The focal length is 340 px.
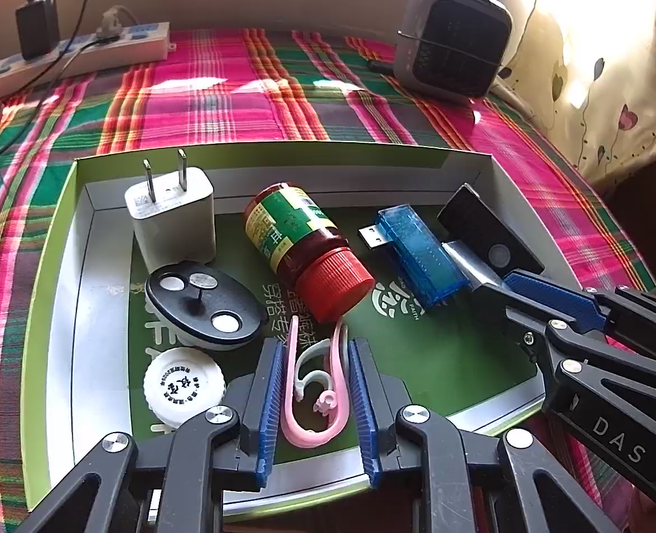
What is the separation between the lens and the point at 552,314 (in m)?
0.11

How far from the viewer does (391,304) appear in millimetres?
156

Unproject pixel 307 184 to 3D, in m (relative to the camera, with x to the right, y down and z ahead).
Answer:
(-0.011, -0.043, 0.178)

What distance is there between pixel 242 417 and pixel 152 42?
0.34 meters

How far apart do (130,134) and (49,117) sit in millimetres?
97

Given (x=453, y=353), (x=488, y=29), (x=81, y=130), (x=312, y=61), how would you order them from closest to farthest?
1. (x=453, y=353)
2. (x=81, y=130)
3. (x=488, y=29)
4. (x=312, y=61)

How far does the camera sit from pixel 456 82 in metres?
0.31

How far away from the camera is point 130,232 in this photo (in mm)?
146

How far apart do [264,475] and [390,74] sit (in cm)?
39.1

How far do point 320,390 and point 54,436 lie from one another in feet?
0.32

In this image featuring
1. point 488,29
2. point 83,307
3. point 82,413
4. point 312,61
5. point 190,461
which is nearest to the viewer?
point 190,461

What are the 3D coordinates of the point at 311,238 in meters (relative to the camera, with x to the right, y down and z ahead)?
(-0.006, -0.010, 0.129)

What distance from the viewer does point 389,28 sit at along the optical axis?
16.92 inches

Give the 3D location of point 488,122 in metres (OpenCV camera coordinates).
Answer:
(0.183, -0.161, 0.335)

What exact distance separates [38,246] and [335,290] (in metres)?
0.15

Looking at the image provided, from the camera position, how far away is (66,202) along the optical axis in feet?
0.37

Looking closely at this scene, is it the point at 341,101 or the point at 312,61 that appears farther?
the point at 312,61

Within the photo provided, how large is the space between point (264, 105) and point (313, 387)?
0.698 ft

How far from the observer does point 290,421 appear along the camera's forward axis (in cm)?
9.9

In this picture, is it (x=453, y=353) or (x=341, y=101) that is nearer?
(x=453, y=353)

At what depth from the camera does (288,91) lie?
0.26 metres

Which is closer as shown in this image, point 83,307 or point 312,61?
point 83,307

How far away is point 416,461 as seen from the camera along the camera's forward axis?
0.220 ft
